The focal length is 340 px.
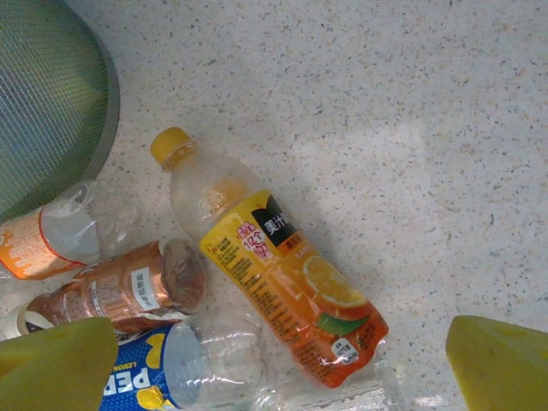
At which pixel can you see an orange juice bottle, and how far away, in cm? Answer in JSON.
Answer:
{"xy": [282, 283], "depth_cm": 20.4}

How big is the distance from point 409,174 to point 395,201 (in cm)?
2.4

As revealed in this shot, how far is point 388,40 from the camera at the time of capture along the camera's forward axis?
10.37 inches

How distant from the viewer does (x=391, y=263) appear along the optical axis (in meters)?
0.252

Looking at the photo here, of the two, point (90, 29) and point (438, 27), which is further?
point (90, 29)

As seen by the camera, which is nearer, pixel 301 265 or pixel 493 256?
pixel 301 265

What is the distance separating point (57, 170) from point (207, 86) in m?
0.135

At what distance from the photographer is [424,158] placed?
254 millimetres

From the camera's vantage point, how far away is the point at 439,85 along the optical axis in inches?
10.05

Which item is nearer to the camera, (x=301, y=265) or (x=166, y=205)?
(x=301, y=265)

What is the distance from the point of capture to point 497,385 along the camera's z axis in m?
0.075

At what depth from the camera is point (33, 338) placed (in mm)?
75

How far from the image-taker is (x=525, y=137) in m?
0.244

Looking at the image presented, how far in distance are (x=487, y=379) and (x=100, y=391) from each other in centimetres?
9.6

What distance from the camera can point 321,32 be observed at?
0.892 feet

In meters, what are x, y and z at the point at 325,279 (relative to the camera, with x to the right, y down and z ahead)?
(0.031, 0.044, 0.207)

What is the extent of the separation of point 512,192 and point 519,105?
65 mm

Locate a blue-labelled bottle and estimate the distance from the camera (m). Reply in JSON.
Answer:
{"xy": [141, 377], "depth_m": 0.213}

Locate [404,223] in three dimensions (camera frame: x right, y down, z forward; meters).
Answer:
(0.098, 0.011, 0.253)
